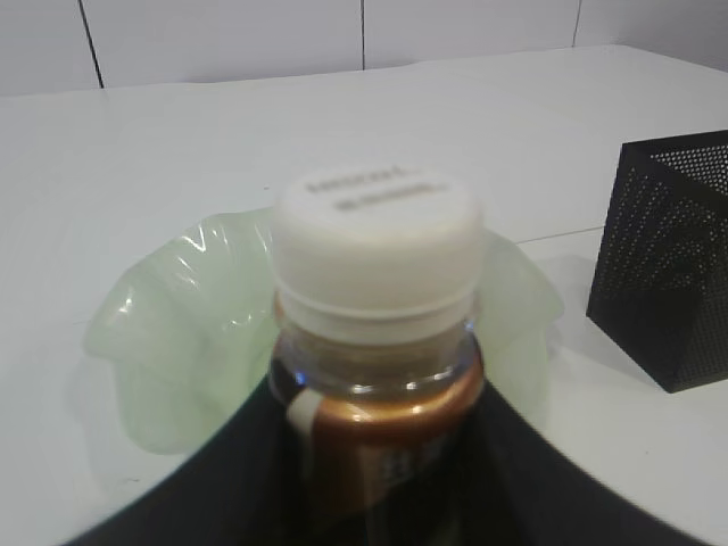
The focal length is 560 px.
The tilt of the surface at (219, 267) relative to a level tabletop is 52°.
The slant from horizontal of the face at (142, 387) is 50°.
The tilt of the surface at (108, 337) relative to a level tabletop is 23°.
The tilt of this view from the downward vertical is 57°.
